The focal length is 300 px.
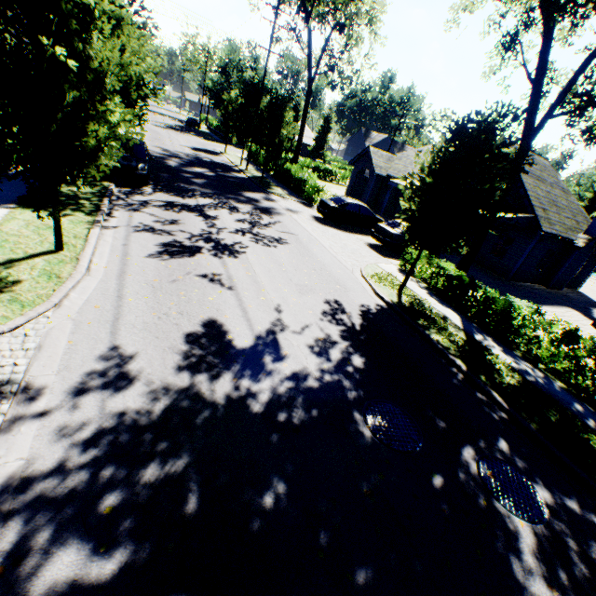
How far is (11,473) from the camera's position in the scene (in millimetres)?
3273

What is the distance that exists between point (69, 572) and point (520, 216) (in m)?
22.2

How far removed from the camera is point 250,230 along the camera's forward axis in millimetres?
13023

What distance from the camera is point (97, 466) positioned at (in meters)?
3.58

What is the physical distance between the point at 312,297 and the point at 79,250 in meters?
6.29

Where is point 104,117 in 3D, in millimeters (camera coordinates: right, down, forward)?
(-3440, -3208, 5305)

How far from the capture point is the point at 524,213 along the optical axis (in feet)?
59.4

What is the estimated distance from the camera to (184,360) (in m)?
5.44

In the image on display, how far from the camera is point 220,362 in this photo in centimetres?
566

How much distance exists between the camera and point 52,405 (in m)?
4.04

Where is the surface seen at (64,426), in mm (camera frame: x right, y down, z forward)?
(-3014, 1666, 3850)

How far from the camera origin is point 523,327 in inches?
382

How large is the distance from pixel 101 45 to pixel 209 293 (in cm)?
509

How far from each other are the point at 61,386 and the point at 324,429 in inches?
159

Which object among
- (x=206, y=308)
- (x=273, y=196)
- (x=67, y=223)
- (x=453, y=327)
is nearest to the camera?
(x=206, y=308)

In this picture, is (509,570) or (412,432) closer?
(509,570)

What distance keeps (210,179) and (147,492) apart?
1985cm

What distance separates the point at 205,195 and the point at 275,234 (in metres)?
5.35

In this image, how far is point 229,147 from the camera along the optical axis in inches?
1690

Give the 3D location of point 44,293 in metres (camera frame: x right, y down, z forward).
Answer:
(-4.91, -0.08, 5.77)

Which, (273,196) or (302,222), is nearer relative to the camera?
(302,222)

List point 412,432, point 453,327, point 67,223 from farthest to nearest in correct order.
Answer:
point 453,327
point 67,223
point 412,432

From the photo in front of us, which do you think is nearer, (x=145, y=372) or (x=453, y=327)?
(x=145, y=372)
